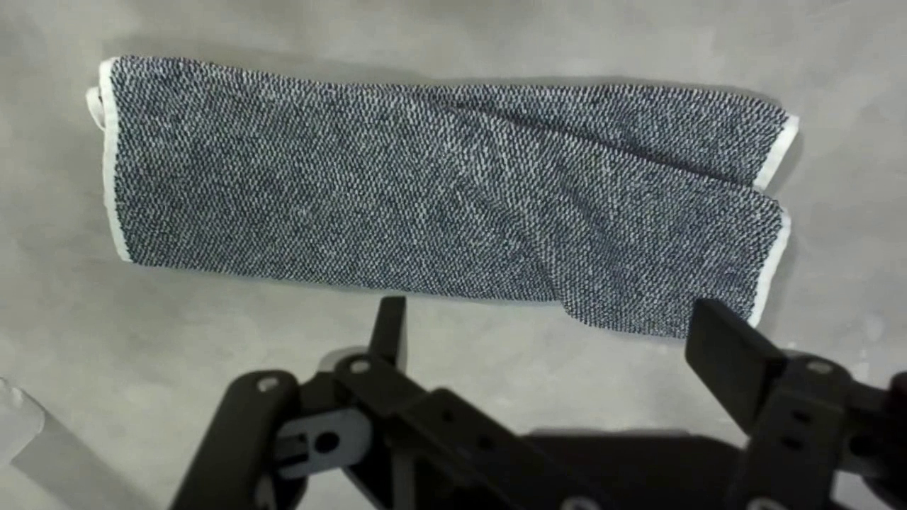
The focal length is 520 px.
Can the hand, opened 20 centimetres, get around the towel at x=568, y=195? Answer yes or no.
yes

Please, the length of the towel at x=568, y=195? Give it in centimetres.
41.8 centimetres

Camera distance of the towel at x=568, y=195? Give it in centimetres.
30.2 centimetres

